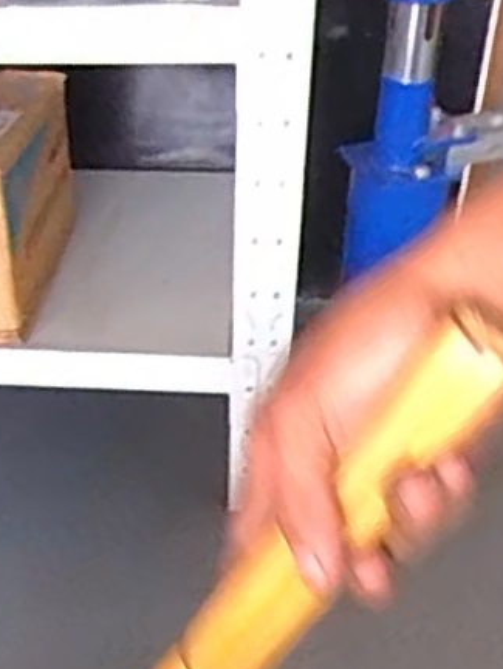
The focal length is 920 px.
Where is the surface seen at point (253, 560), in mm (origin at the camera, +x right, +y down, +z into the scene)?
(0, 95, 387)

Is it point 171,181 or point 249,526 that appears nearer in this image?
point 249,526

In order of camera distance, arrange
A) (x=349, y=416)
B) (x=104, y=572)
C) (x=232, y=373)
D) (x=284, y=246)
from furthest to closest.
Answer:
(x=104, y=572), (x=232, y=373), (x=284, y=246), (x=349, y=416)

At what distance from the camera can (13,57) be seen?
1.020m

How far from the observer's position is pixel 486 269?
341 millimetres

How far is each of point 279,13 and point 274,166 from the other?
0.166 m

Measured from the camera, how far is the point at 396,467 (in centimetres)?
33.3

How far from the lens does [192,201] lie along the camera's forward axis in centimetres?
159.3

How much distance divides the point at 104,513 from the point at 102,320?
327mm

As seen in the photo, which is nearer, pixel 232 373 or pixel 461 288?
pixel 461 288

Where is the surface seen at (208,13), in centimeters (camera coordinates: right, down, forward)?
(-4.9, -35.1, 101.5)

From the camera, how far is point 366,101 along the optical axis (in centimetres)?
181.9

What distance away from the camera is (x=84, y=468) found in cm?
141.5

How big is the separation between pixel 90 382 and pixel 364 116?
0.881 m

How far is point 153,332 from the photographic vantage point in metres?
1.310

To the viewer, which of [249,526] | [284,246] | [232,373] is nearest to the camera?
[249,526]

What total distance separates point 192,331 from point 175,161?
0.541 metres

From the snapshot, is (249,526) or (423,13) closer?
(249,526)

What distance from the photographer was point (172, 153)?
68.96 inches

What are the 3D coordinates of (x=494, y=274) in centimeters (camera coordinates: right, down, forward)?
(8.6, -2.1, 34.2)

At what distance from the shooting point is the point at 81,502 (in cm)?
141.5

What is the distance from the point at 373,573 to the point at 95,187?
1.433 metres

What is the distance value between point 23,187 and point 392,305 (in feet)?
3.317
